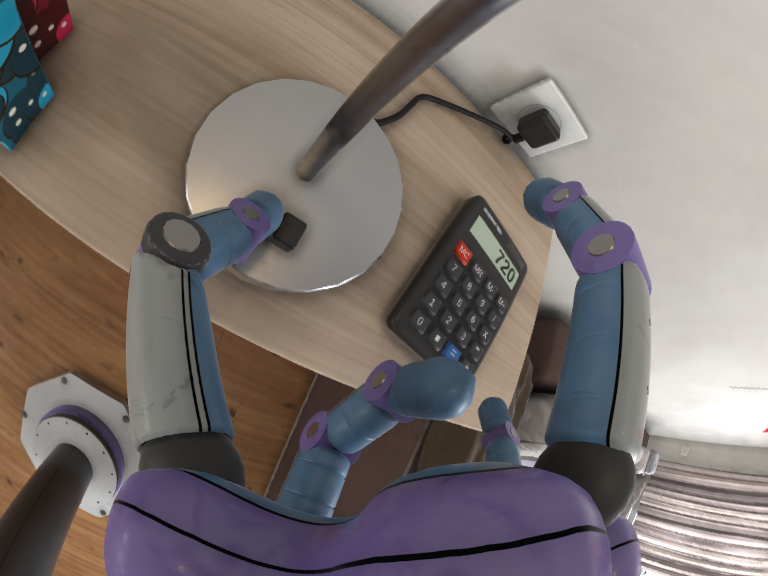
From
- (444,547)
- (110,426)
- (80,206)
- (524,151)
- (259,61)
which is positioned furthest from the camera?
(110,426)

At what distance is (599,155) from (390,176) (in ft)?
0.901

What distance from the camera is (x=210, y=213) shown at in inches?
3.64

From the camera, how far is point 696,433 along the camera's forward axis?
1.312m

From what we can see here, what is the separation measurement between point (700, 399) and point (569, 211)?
1521mm

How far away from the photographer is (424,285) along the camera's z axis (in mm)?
222

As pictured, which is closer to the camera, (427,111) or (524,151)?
(427,111)

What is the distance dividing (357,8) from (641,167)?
35.8 centimetres

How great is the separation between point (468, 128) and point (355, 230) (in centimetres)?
19.4

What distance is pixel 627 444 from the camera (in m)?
0.039

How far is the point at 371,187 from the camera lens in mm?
191

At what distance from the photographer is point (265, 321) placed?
17.4 cm

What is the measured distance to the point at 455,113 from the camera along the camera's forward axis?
10.78 inches

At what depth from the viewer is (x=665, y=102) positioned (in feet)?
0.564

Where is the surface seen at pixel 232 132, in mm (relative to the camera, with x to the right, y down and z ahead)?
(-85, -87, 144)

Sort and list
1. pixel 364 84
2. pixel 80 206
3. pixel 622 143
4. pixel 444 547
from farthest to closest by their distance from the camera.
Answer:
pixel 622 143
pixel 80 206
pixel 364 84
pixel 444 547

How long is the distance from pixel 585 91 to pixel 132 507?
38.5 cm

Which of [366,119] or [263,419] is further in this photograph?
[263,419]

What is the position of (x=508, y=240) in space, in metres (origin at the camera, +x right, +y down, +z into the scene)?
(0.117, -0.045, 0.273)

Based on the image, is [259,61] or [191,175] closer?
[191,175]

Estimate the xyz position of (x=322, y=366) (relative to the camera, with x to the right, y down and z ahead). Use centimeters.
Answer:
(-4.0, 5.1, 19.2)

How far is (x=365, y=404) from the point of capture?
11.5 cm

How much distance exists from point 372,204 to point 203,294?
0.138 m
